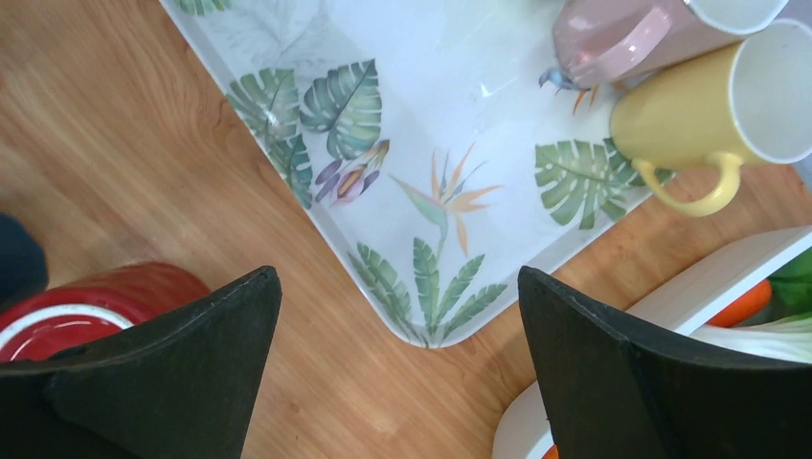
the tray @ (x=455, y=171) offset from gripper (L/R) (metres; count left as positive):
-0.044
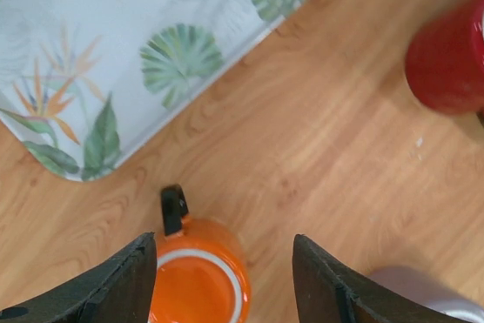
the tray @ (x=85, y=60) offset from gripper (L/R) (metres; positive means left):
+0.119
